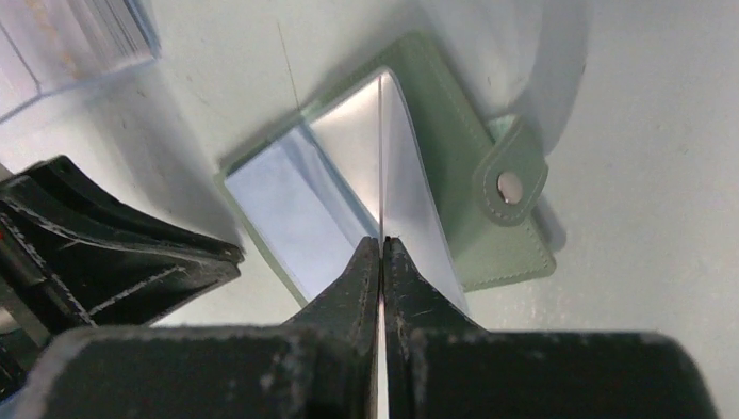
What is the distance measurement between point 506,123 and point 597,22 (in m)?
0.04

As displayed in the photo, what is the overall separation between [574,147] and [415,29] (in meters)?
0.07

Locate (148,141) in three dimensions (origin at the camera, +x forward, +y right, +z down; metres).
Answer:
(0.286, -0.137, -0.042)

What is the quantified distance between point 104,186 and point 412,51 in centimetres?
28.6

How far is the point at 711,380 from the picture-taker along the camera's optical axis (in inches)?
6.49

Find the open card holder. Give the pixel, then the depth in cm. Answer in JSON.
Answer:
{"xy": [456, 165], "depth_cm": 17.2}

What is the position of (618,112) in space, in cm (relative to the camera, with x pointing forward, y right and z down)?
(13.8, 7.7, -3.0)

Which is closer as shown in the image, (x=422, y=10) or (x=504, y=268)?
(x=422, y=10)

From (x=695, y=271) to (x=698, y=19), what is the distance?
0.08 m

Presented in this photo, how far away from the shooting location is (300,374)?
33 mm

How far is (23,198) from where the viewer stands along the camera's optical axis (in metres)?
0.23

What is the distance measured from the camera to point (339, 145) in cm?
19.6

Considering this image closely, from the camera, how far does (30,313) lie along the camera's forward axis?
23.9 centimetres

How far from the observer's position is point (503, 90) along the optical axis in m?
0.15

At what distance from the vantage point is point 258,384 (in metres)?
0.03

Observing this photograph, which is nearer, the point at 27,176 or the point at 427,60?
the point at 427,60

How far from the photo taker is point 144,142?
0.29m
